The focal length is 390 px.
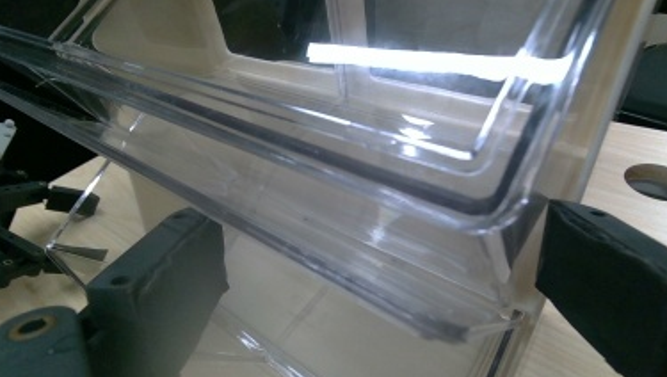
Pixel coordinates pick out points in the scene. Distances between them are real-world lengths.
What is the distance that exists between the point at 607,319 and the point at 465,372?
17.6 cm

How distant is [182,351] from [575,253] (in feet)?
0.276

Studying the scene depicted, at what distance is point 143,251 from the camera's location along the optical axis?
0.242 ft

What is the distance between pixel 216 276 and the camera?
0.297ft

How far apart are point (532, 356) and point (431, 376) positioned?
0.063 metres

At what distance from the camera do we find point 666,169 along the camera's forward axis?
1.081 feet

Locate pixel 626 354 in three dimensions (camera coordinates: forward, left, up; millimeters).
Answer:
(69, -55, -31)

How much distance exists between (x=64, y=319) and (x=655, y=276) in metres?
0.097

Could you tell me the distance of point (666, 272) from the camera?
0.062 meters

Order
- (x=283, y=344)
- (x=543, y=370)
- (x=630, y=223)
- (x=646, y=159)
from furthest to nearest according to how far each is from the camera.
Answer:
1. (x=646, y=159)
2. (x=630, y=223)
3. (x=283, y=344)
4. (x=543, y=370)

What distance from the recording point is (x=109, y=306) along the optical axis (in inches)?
2.49

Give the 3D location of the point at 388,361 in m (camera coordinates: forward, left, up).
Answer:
(0.238, -0.035, -0.108)

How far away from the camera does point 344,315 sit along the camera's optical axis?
26.7 cm

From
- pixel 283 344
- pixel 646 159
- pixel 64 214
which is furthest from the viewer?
pixel 64 214

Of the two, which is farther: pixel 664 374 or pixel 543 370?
pixel 543 370

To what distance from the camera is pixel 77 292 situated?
328mm

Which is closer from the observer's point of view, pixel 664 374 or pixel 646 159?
pixel 664 374

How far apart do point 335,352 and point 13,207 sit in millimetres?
307

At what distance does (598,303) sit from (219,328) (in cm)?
25.6

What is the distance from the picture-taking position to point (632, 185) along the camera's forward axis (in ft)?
1.098

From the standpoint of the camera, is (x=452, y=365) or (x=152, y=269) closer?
(x=152, y=269)

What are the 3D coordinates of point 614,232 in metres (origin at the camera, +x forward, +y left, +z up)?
(0.075, -0.057, -0.009)

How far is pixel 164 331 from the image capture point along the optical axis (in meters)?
0.071
